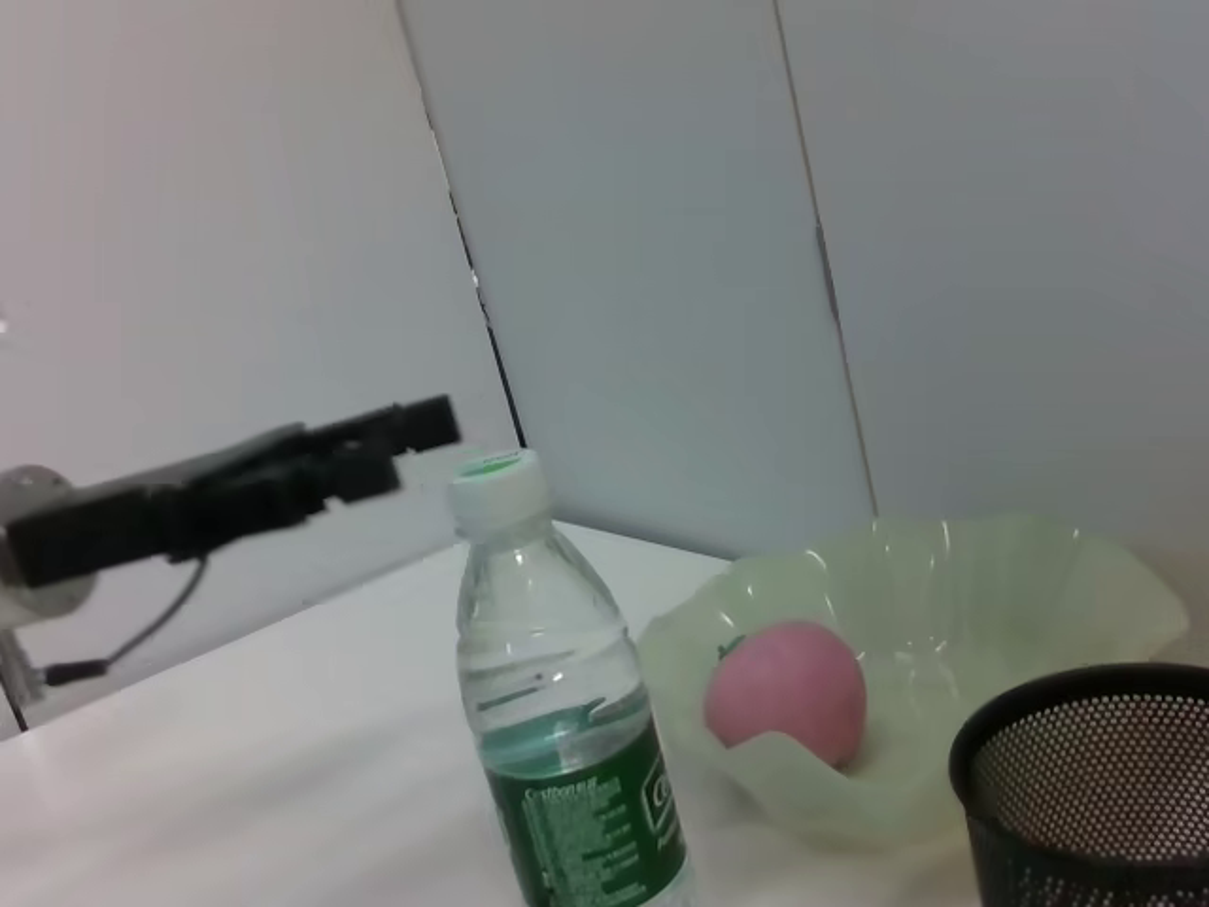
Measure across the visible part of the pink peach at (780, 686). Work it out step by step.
True span ≈ 6.1 cm
Endpoints: (712, 673), (864, 702)
Span in the image = √((864 - 712)² + (702 - 673)²) = 155 px
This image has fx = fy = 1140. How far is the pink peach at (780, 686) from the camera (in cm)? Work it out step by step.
Depth = focal length × true span / span in the image = 1140 × 6.1 / 155 = 44.9 cm
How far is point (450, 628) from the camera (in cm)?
73.8
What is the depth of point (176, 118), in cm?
76.5
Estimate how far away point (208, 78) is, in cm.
77.3
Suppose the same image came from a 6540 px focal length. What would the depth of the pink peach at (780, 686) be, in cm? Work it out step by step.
Depth = focal length × true span / span in the image = 6540 × 6.1 / 155 = 257.4 cm
